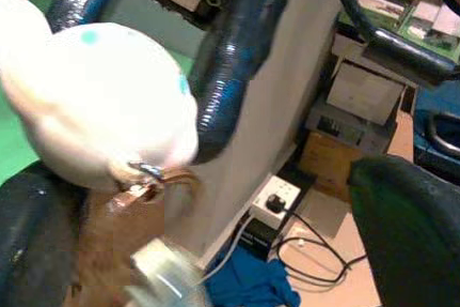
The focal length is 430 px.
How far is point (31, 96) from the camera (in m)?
0.072
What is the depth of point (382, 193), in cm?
8.6
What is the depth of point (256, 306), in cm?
100.1
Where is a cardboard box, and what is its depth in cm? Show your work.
Pixel: (363, 93)
Edge pixels: (334, 82), (396, 106)
Apparent size = √((396 − 334)² + (106 − 82)²) = 66 px
Physical size ≈ 17.0 cm
Distance from the camera = focal length × physical size ÷ apparent size = 430 × 17.0 ÷ 66 = 110.8 cm
